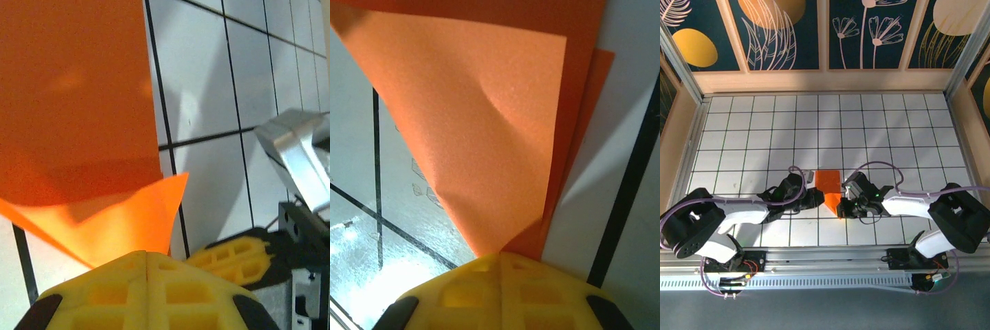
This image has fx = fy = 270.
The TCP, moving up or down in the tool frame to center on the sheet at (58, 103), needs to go 1.7 in up.
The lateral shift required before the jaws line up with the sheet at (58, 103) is 1.5 in left.
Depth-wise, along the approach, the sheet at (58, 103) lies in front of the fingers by 2.0 in.
